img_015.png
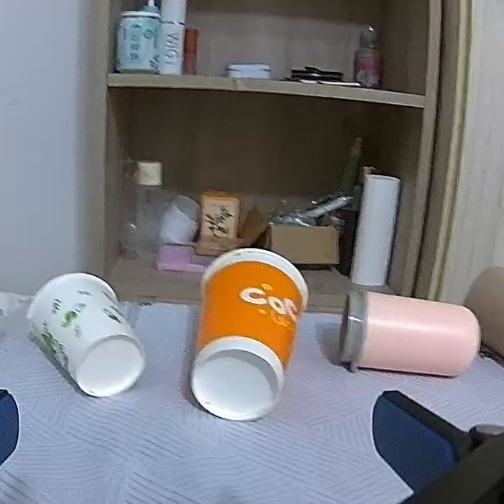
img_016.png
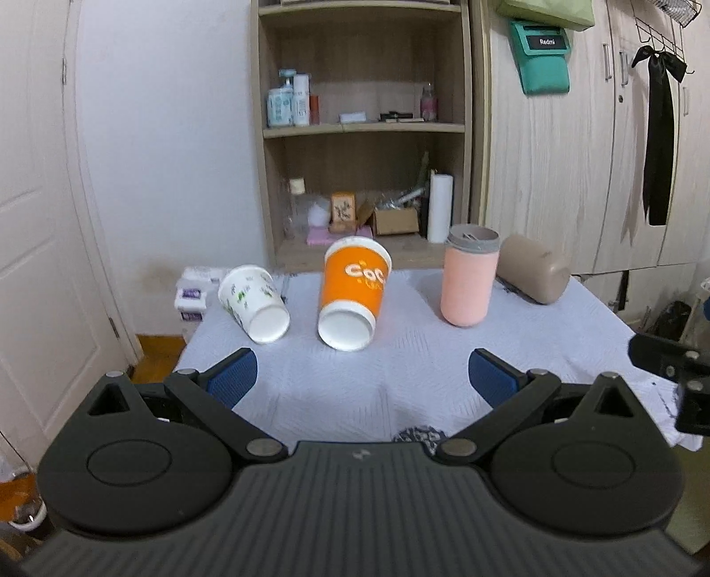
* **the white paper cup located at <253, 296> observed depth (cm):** 35.8
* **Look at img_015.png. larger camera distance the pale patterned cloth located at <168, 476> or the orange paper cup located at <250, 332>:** orange paper cup
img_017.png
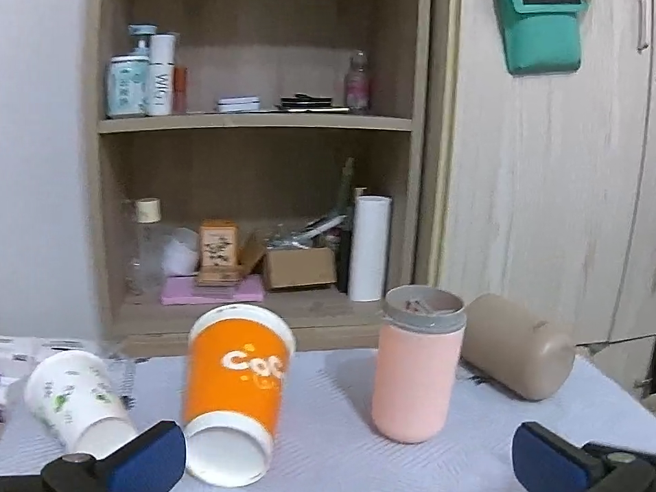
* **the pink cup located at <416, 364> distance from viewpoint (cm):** 36.2
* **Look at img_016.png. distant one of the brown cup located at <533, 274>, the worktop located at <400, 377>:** brown cup
